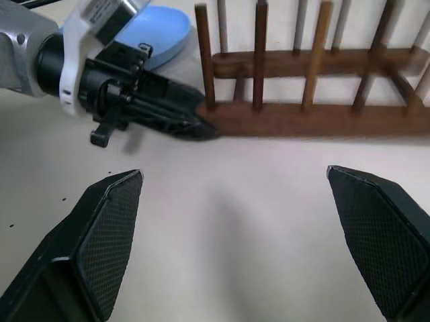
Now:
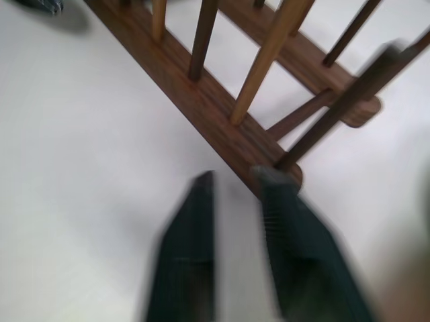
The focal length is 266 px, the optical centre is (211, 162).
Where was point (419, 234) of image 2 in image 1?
out of view
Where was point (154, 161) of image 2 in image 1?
[304, 244]
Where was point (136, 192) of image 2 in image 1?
[295, 277]
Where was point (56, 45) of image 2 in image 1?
[203, 149]
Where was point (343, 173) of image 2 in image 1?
out of view
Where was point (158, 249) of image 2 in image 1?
on the gripper
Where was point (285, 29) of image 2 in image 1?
on the gripper
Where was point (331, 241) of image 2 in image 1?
on the gripper
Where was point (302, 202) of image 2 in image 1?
on the gripper
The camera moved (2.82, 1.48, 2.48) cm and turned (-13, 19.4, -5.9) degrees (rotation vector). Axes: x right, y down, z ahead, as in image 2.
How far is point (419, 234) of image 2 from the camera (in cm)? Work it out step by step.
In image 1: out of view, so can't triangulate
Estimated depth: about 16.8 cm
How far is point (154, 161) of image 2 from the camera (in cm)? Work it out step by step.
In image 1: (304, 244)
Lens distortion: small
Corrected for the turn = (304, 244) rotated by (13, -19.4, 5.9) degrees = (203, 182)
Disparity in x = 203 - 154 = 49 px
Pixels from centre = 203 - 211 = -8 px
Depth = (focal length * move right - pixels from centre * move ahead) / disparity = (266 * 2.82 - (-8) * 2.48) / 49 = (750.12 - (-19.84)) / 49 = 769.96 / 49 = 15.7 cm
